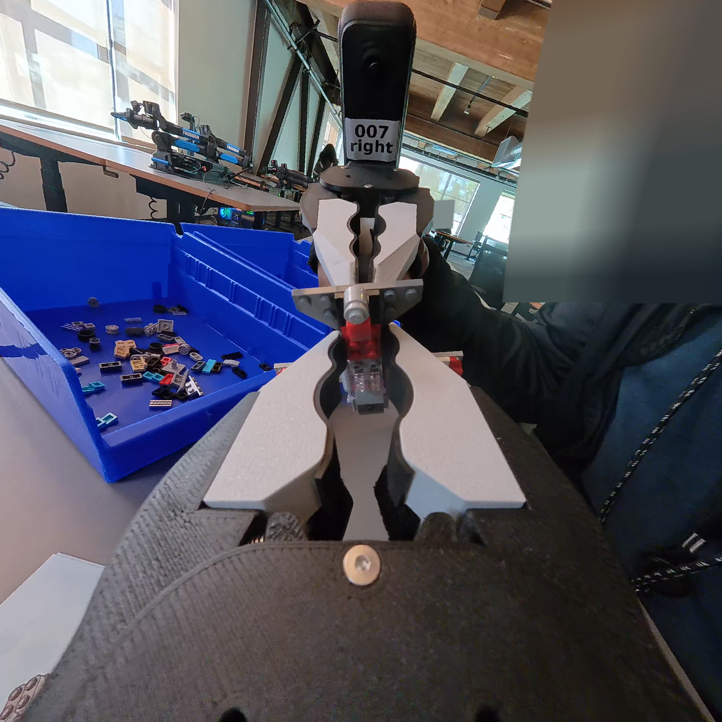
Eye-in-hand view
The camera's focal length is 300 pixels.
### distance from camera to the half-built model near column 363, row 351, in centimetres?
12.9

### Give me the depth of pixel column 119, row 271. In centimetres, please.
38.0

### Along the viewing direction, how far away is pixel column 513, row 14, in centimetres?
350.8

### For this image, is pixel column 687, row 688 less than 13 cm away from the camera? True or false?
False.

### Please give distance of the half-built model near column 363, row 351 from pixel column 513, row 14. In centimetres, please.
553.2

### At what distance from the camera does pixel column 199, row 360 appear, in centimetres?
33.3

